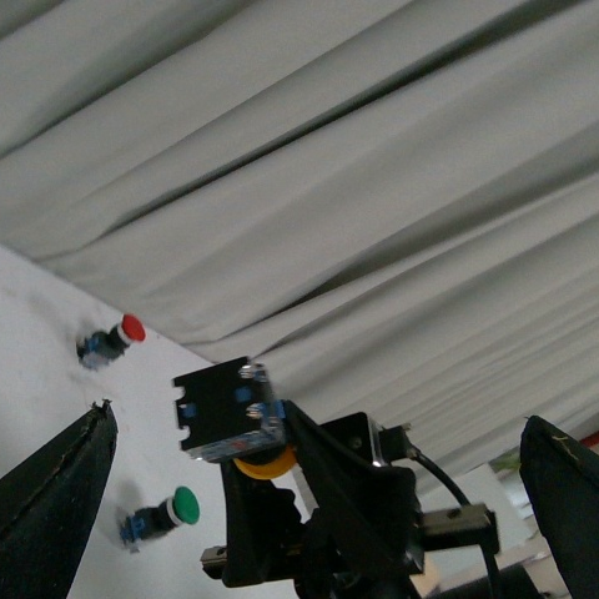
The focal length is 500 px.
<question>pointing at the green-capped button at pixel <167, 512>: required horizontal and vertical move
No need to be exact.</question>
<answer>The move is 10 cm to the left and 34 cm down.</answer>
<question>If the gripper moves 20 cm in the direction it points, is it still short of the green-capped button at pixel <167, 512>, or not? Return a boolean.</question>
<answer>true</answer>
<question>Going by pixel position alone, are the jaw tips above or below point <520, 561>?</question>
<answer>The jaw tips appear above point <520, 561> in the photo.</answer>
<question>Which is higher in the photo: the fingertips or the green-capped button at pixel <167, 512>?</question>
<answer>The fingertips are higher in the photo.</answer>
